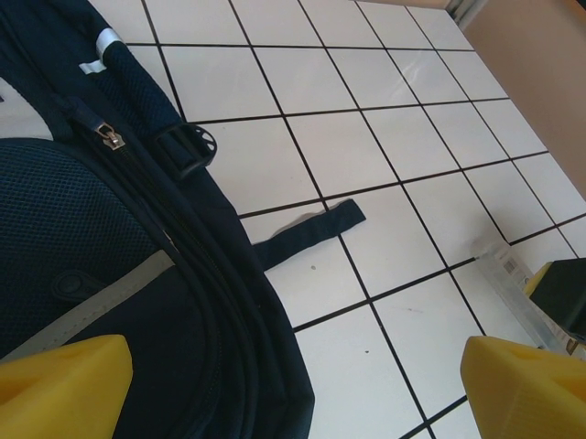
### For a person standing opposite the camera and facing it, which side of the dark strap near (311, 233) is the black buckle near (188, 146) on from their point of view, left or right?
right

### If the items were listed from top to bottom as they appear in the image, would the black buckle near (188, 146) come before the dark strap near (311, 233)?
yes

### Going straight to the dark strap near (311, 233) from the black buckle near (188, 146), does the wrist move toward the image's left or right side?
right

